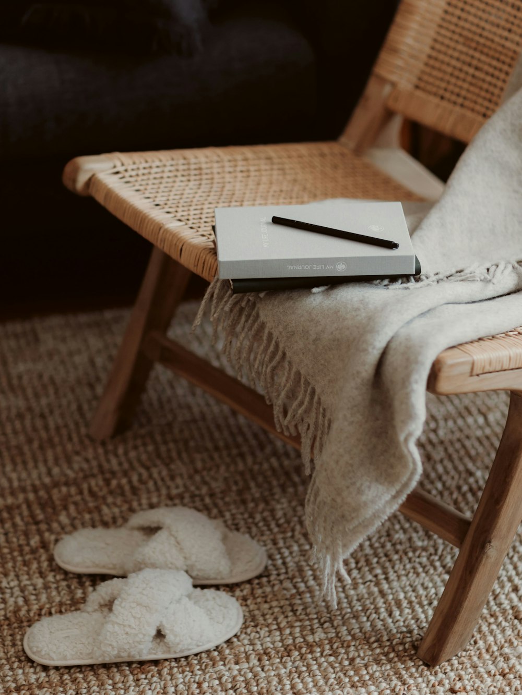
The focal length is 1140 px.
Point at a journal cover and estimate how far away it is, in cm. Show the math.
Position in the image: (312, 248)
Opposite edges: (216, 242), (410, 240)
Span in the image = √((410 − 216)² + (242 − 240)²) = 194 px
Actual span ≈ 20.5 cm
Distance from the camera = focal length × actual span / span in the image = 1140 × 20.5 / 194 = 120.5 cm
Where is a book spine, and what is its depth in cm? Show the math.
Position in the image: (317, 267)
Opposite edges: (218, 269), (412, 265)
Span in the image = √((412 − 218)² + (269 − 265)²) = 194 px
Actual span ≈ 20.3 cm
Distance from the camera = focal length × actual span / span in the image = 1140 × 20.3 / 194 = 119.3 cm
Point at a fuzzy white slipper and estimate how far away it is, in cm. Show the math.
Position in the image: (137, 623)
Opposite edges: (24, 642), (239, 605)
Span in the image = √((239 − 24)² + (642 − 605)²) = 218 px
Actual span ≈ 24.7 cm
Distance from the camera = focal length × actual span / span in the image = 1140 × 24.7 / 218 = 129.2 cm
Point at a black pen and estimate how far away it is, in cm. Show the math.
Position in the image: (335, 232)
Opposite edges: (272, 218), (398, 246)
Span in the image = √((398 − 272)² + (246 − 218)²) = 129 px
Actual span ≈ 13.8 cm
Distance from the camera = focal length × actual span / span in the image = 1140 × 13.8 / 129 = 122.0 cm
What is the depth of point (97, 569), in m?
1.378
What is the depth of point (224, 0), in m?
1.893
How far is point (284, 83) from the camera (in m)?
1.779
